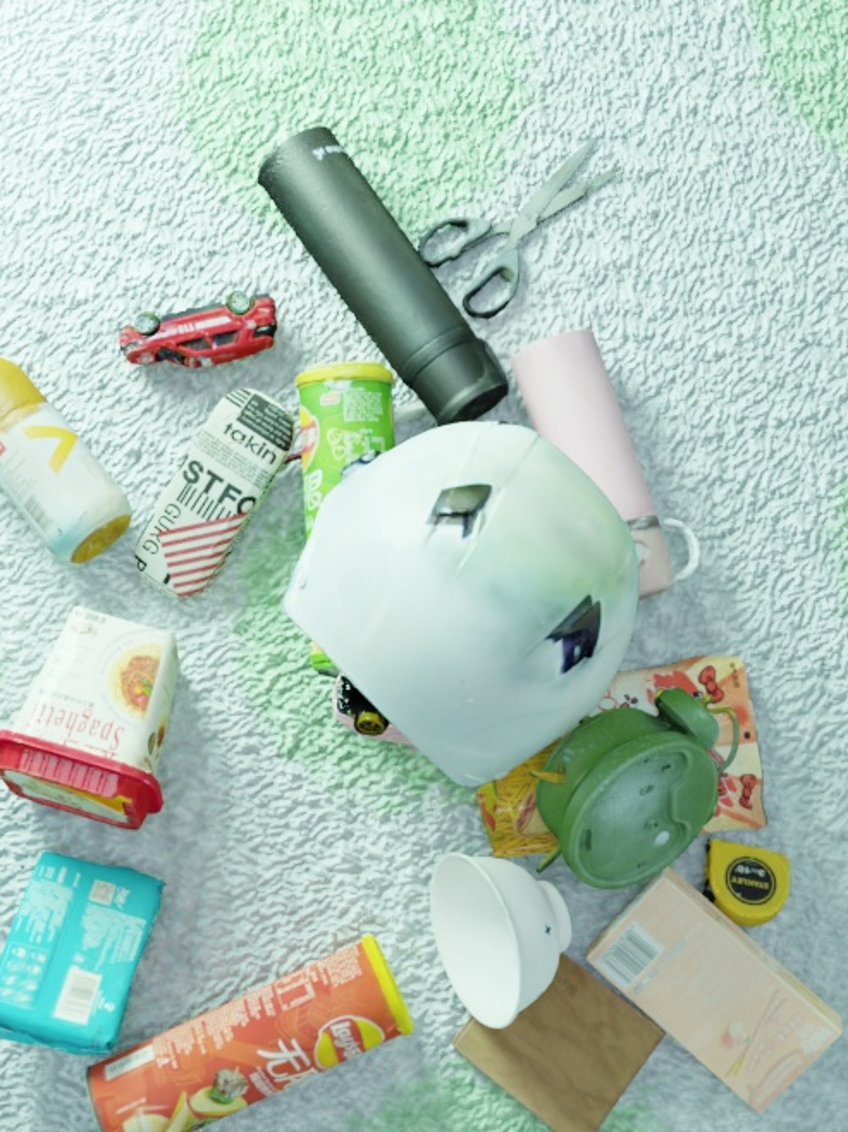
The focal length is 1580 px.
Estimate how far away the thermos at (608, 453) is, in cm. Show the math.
Edges: (539, 340), (668, 589)
Actual size across the view ≈ 20.4 cm
Size in the image = √((668 - 539)² + (589 - 340)²) = 280 px
Distance from the camera = focal length × actual size / size in the image = 1580 × 20.4 / 280 = 115.1 cm
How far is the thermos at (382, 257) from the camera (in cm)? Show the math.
Edges: (282, 142), (481, 416)
Actual size across the view ≈ 25.2 cm
Size in the image = √((481 - 282)² + (416 - 142)²) = 339 px
Distance from the camera = focal length × actual size / size in the image = 1580 × 25.2 / 339 = 117.5 cm
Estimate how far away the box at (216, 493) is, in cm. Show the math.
Edges: (272, 400), (157, 586)
Actual size across the view ≈ 15.8 cm
Size in the image = √((272 - 157)² + (586 - 400)²) = 219 px
Distance from the camera = focal length × actual size / size in the image = 1580 × 15.8 / 219 = 114.0 cm
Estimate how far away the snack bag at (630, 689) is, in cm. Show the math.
Edges: (476, 793), (761, 756)
Actual size across the view ≈ 20.3 cm
Size in the image = √((761 - 476)² + (793 - 756)²) = 287 px
Distance from the camera = focal length × actual size / size in the image = 1580 × 20.3 / 287 = 111.8 cm
